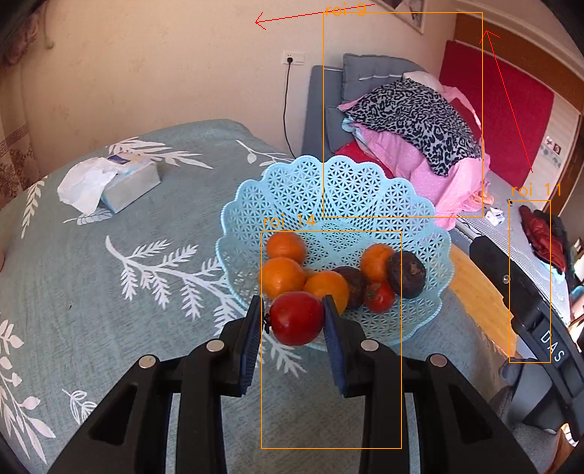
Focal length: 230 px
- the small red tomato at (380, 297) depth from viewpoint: 17.6 cm
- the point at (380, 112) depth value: 123.7 cm
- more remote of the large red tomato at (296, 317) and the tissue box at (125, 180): The tissue box
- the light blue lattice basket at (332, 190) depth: 27.4 cm
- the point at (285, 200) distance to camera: 26.4 cm
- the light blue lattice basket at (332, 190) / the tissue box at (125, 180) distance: 28.0 cm
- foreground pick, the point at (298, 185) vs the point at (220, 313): The point at (220, 313)
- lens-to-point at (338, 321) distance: 9.4 cm
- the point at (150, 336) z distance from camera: 16.1 cm
